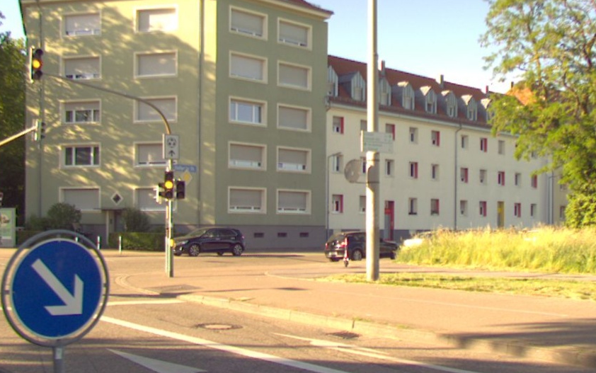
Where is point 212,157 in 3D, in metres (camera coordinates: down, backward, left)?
(-1.81, -45.84, 5.50)

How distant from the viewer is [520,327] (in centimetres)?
923

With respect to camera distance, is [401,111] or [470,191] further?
[470,191]

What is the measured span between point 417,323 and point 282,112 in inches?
1575

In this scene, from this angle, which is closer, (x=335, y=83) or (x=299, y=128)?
(x=299, y=128)

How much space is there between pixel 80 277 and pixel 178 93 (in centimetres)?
3179

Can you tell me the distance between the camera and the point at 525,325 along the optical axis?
923cm

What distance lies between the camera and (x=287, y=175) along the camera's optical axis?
163 ft

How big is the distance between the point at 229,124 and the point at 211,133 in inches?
54.1

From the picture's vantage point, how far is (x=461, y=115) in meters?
62.2

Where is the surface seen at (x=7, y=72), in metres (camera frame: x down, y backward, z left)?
(-10.34, -67.30, 27.21)

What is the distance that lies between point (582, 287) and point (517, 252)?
42.9 feet

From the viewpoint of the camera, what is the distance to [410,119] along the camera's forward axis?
2328 inches

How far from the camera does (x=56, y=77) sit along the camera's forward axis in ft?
161

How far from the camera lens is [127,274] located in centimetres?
1729

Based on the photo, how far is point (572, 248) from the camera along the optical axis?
80.3 feet

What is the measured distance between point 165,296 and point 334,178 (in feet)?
133

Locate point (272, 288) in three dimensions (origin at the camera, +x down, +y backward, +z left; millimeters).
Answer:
(1932, -13701, 490)

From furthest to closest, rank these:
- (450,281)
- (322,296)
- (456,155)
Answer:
(456,155) → (450,281) → (322,296)

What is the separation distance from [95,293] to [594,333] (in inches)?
332

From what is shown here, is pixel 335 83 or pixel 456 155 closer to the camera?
pixel 335 83

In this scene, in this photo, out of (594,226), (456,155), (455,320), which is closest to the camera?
(455,320)

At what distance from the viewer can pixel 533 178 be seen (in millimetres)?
71073
